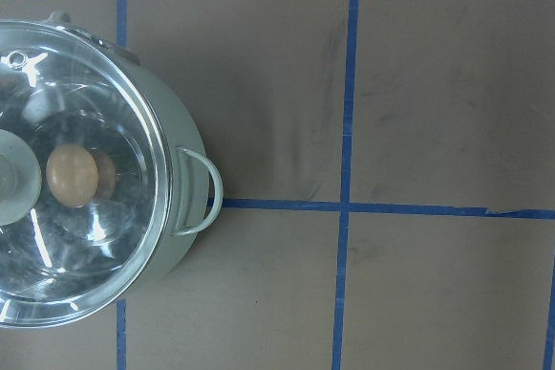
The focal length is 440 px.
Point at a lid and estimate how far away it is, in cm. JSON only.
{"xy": [86, 186], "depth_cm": 40.2}
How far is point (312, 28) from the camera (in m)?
0.456
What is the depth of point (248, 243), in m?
0.482
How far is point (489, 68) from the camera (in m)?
0.458
